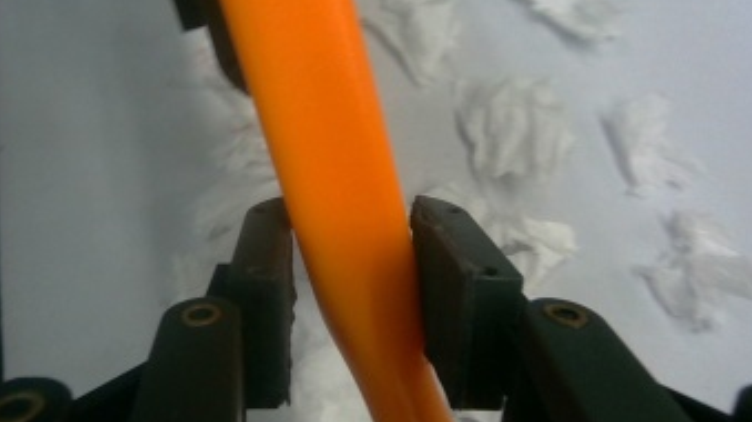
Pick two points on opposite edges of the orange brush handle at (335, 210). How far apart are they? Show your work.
Physical size ≈ 2.0 cm
Edges: (294, 224), (399, 190)
Size in pixels = √((399 - 294)² + (224 - 190)²) = 110 px
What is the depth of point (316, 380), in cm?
16.6
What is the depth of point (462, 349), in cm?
7.5
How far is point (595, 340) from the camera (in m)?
0.065
